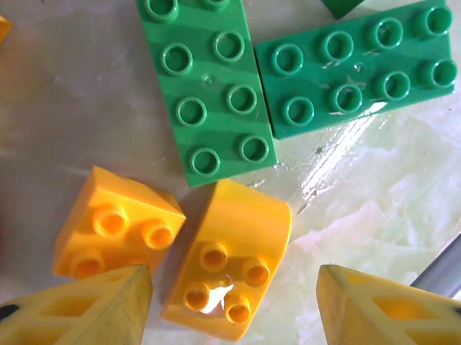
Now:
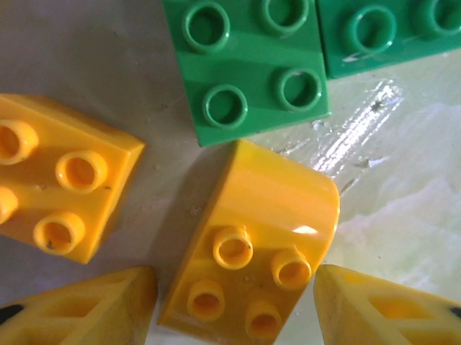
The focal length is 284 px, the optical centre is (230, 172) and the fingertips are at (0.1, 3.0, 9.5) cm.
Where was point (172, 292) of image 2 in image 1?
[171, 291]
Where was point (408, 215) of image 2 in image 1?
[350, 230]
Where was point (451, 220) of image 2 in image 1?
[383, 233]
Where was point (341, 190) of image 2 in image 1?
[297, 212]
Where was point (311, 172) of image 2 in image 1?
[272, 200]
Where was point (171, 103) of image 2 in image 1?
[168, 153]
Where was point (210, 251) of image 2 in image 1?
[198, 260]
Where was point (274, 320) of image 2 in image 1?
[246, 310]
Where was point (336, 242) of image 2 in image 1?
[295, 252]
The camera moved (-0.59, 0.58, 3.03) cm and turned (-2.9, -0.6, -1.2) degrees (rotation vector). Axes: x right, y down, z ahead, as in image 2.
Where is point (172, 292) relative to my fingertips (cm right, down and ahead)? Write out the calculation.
In image 1: (171, 291)
Lens distortion: small
Without the rotation = (171, 291) rotated by (2.9, 0.6, 1.2) degrees = (173, 273)
Shift in y = 273 − 292 = -19 px
Pixels from centre = 273 − 172 = 101 px
Depth = (focal length × move down − pixels from centre × move ahead) / shift = (284 × 0.58 − 101 × 3.03) / (-19) = (164.72 − 306.03) / (-19) = -141.31 / (-19) = 7.4 cm
Right of the camera = (x − centre x) × depth / focal length = (172 − 230) × 7.4 / 284 = -1.5 cm
Down from the camera = (y − centre y) × depth / focal length = (292 − 172) × 7.4 / 284 = 3.1 cm
From the fingertips = (right, down, depth) − fingertips = (-1.5, 3.1, 7.4) − (0.1, 3.0, 9.5) = (-1.6, 0.1, -2.1) cm
Between the fingers? yes
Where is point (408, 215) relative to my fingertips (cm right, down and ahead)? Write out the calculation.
In image 1: (350, 230)
Lens distortion: small
Without the rotation = (350, 230) rotated by (2.9, 0.6, 1.2) degrees = (351, 218)
Shift in x = 351 − 408 = -57 px
Pixels from centre = 351 − 230 = 121 px
Depth = (focal length × move right − pixels from centre × move ahead) / shift = (284 × (-0.59) − 121 × 3.03) / (-57) = (-167.56 − 366.63) / (-57) = -534.19 / (-57) = 9.4 cm
Right of the camera = (x − centre x) × depth / focal length = (408 − 230) × 9.4 / 284 = 5.9 cm
Down from the camera = (y − centre y) × depth / focal length = (215 − 172) × 9.4 / 284 = 1.4 cm
From the fingertips = (right, down, depth) − fingertips = (5.9, 1.4, 9.4) − (0.1, 3.0, 9.5) = (5.8, -1.6, -0.1) cm
Between the fingers? no
